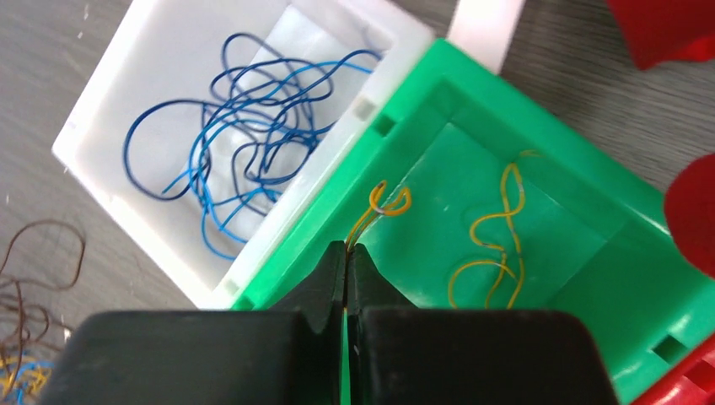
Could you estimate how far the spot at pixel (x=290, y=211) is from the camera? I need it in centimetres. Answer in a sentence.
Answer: Along the camera's viewing axis, the spot at pixel (x=290, y=211) is 14.0 cm out.
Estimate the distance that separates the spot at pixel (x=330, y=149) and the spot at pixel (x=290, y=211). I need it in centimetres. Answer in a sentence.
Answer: The direct distance between the spot at pixel (x=330, y=149) and the spot at pixel (x=290, y=211) works out to 2.8 cm.
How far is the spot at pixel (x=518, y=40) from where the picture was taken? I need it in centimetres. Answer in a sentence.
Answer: From the viewpoint of this photo, the spot at pixel (x=518, y=40) is 18.7 cm away.
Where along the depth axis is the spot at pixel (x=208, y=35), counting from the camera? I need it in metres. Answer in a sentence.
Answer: From the viewpoint of this photo, the spot at pixel (x=208, y=35) is 0.196 m away.
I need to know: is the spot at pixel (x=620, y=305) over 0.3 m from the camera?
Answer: no
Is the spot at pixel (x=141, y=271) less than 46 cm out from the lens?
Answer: yes
